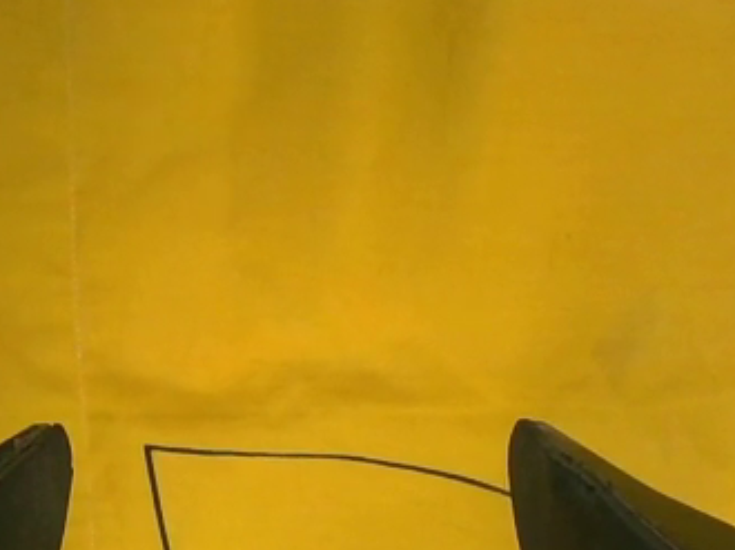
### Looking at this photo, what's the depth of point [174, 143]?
Around 21.7cm.

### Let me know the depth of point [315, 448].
Around 26.4cm.

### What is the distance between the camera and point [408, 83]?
Around 22.4cm.

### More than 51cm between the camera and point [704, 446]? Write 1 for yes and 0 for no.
0

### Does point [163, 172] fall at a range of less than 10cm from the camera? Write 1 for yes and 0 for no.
0

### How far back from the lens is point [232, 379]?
Around 24.8cm.

